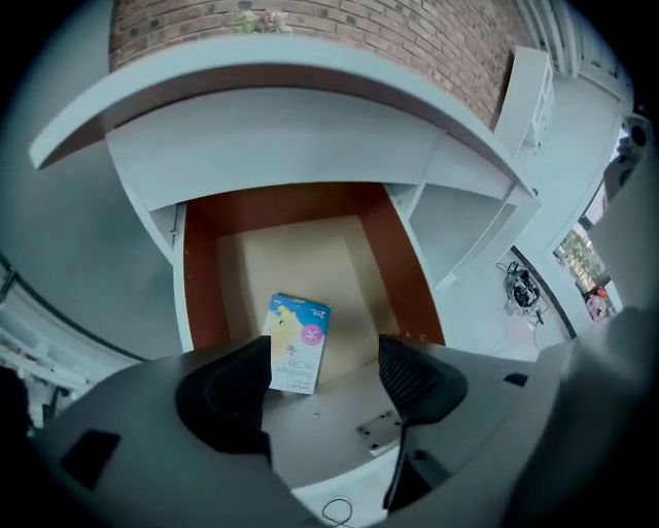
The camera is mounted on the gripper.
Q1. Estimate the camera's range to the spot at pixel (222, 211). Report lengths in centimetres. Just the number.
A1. 20.4

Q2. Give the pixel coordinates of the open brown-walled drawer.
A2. (404, 258)

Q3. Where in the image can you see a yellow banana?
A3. yellow banana not visible

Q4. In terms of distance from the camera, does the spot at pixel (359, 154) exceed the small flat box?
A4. nope

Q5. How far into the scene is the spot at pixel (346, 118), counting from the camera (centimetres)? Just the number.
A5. 10.2

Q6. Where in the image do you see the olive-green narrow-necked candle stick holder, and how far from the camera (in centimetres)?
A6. not in view

